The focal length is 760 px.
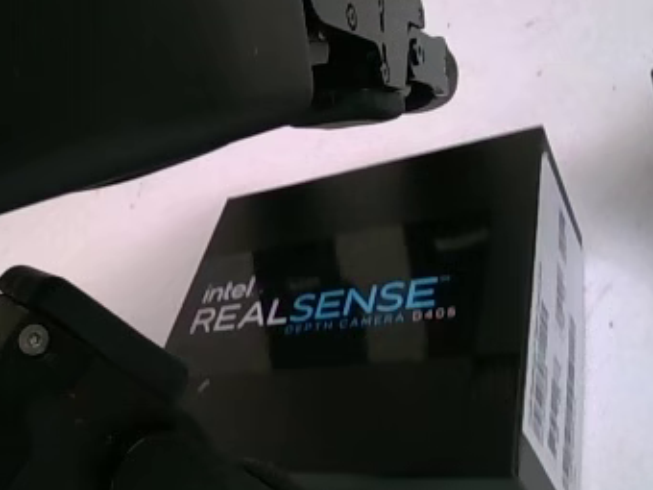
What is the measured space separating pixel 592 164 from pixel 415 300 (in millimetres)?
91

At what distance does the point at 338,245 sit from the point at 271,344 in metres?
0.030

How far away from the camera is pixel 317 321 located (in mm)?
170

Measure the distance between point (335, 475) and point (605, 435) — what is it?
70 millimetres

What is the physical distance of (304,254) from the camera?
0.188 metres

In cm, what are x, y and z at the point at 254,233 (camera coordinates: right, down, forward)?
(-2.0, -0.3, 20.4)

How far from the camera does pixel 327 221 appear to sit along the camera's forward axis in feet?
0.631

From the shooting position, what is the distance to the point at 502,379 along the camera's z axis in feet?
0.461

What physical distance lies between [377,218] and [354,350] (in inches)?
1.52

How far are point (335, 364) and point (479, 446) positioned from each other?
0.121ft

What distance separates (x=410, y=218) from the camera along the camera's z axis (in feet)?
0.590

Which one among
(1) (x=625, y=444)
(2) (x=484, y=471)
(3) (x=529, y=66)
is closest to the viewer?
(2) (x=484, y=471)

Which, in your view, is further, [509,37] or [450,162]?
[509,37]

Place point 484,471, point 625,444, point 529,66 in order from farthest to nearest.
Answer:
point 529,66, point 625,444, point 484,471

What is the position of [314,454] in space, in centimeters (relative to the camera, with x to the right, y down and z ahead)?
(-0.3, 4.1, 14.6)

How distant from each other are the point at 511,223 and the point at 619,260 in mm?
52

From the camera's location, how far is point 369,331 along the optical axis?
0.529ft

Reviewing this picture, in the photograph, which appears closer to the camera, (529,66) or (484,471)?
(484,471)

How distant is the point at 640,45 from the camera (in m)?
0.247

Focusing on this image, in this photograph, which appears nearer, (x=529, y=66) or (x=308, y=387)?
(x=308, y=387)

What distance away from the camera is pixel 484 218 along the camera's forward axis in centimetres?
16.9

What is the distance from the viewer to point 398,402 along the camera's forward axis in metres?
0.146

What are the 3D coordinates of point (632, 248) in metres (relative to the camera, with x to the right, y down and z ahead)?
(0.078, 0.001, 0.202)
